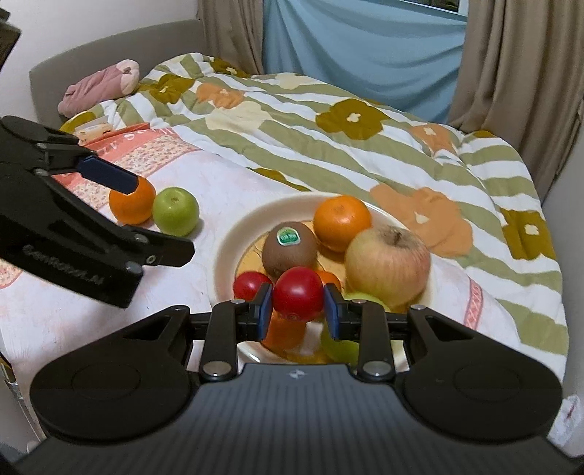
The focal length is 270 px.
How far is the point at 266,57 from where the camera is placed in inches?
58.07

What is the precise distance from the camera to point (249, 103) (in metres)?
0.990

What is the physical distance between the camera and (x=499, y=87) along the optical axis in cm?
71.9

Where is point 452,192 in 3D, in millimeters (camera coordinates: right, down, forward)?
(426, -91, 647)

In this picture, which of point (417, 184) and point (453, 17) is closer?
point (417, 184)

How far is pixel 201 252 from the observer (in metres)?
0.271

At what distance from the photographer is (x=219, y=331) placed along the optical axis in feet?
0.253

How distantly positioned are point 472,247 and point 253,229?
51.4cm

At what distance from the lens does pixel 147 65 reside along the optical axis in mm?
1103

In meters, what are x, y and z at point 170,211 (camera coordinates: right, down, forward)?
(-0.127, -0.015, 0.256)

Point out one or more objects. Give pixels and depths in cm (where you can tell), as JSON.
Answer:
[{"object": "small round red fruit", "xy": [298, 292], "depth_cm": 13.4}, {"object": "cream ceramic plate", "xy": [226, 234], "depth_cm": 24.5}, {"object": "bed before beige curtains", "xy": [518, 55]}]

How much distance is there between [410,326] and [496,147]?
3.379 feet

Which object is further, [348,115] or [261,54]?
[261,54]

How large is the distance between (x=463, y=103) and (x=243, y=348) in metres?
1.257

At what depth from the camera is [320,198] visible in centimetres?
29.6

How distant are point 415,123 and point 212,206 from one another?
1.028m

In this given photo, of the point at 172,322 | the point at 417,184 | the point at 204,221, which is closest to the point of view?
the point at 172,322

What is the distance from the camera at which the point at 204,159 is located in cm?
40.2
